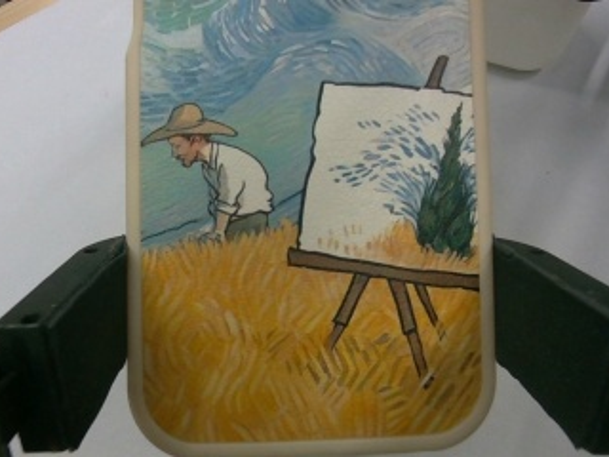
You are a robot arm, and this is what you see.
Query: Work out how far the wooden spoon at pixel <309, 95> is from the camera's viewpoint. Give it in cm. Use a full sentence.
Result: There isn't a wooden spoon in this view.
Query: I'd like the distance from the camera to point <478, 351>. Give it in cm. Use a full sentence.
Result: The camera's distance to point <478, 351> comes out to 8.5cm.
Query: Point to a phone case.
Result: <307, 191>
